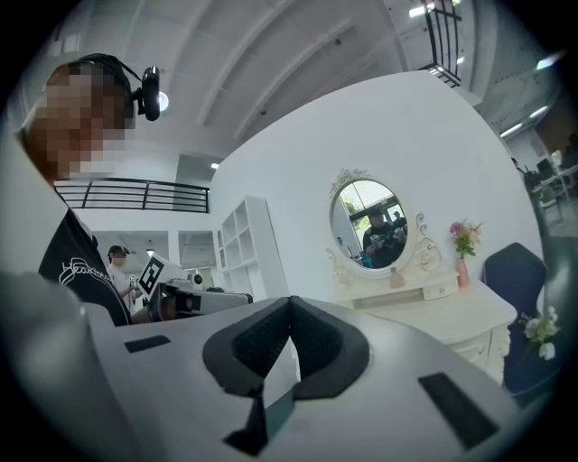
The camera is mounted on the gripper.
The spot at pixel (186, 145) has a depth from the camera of 12.3 ft.
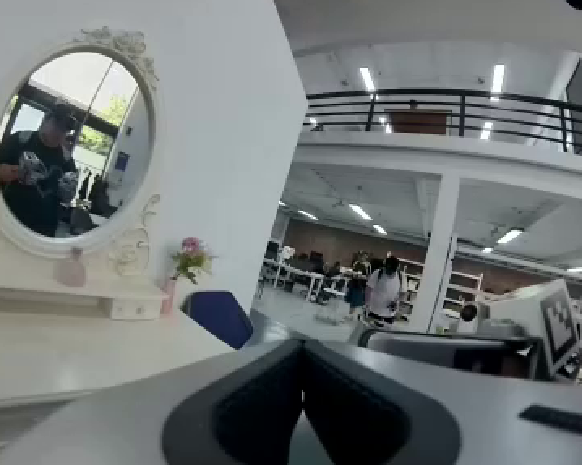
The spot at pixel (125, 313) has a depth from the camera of 2.2 ft.
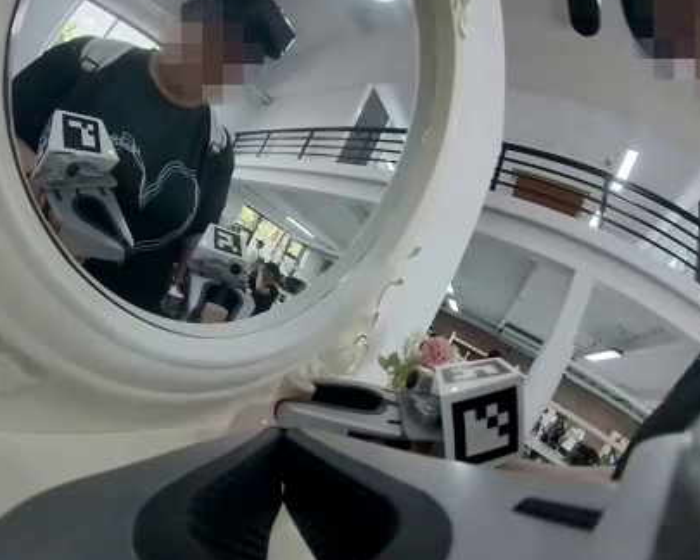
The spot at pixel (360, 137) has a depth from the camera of 13.3 ft.
